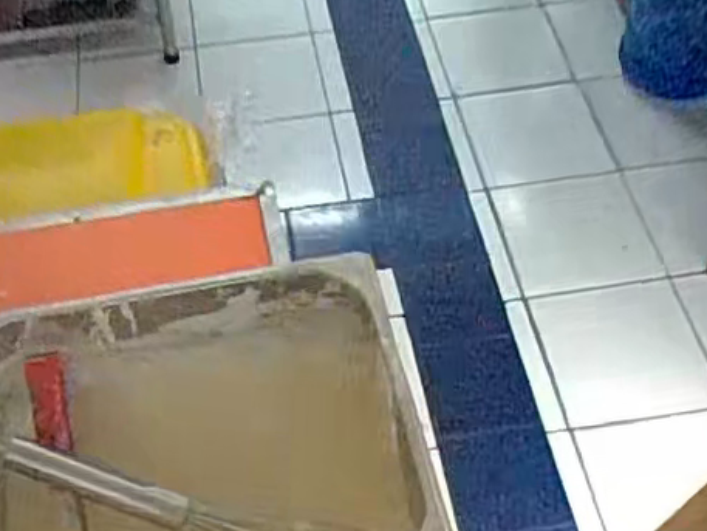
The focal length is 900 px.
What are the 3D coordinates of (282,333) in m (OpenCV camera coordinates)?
(-0.056, 0.053, 0.695)

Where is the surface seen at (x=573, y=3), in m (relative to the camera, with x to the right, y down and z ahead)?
(0.630, -0.752, 2.689)

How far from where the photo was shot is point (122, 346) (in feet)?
2.221

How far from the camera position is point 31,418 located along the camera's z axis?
0.638 m

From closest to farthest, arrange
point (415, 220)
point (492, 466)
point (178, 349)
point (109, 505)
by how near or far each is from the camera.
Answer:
point (109, 505) → point (178, 349) → point (492, 466) → point (415, 220)

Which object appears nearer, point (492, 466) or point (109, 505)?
point (109, 505)

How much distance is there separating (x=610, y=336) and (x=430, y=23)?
102.9 centimetres

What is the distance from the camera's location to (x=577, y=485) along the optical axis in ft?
5.413

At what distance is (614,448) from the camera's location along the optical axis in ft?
5.411

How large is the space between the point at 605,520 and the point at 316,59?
1.213m

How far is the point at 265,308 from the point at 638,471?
119.9cm

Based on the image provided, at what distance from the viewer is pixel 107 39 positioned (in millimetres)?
2126

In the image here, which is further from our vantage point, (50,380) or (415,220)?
(415,220)

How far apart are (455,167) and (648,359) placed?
605 mm

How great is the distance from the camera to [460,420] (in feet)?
5.470

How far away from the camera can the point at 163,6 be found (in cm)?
235.9

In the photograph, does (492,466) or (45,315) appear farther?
(492,466)

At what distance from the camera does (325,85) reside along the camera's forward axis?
7.103 feet

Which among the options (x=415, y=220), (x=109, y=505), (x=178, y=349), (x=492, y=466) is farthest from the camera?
(x=415, y=220)

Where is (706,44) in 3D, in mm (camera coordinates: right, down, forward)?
(905, -566, 2415)

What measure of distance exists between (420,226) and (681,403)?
0.767 m

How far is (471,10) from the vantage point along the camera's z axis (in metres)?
2.487

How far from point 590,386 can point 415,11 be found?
1.091 metres
